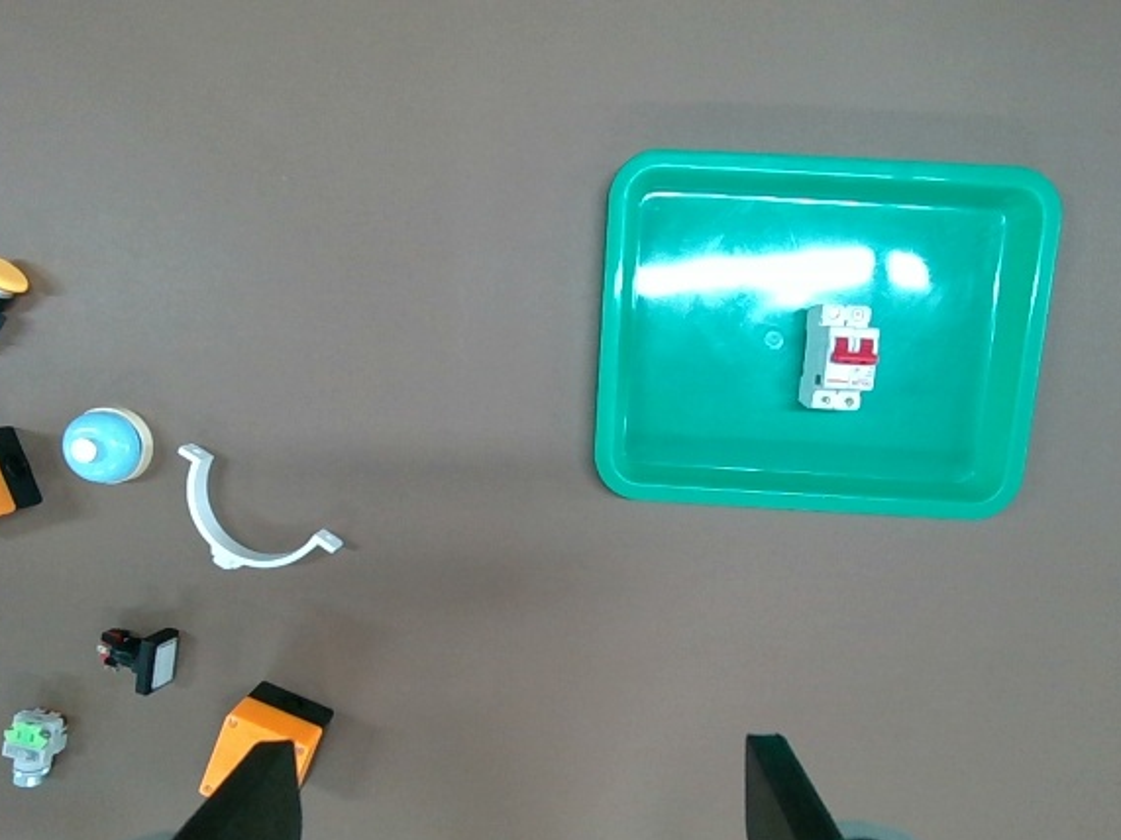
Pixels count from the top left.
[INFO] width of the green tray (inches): 13.0
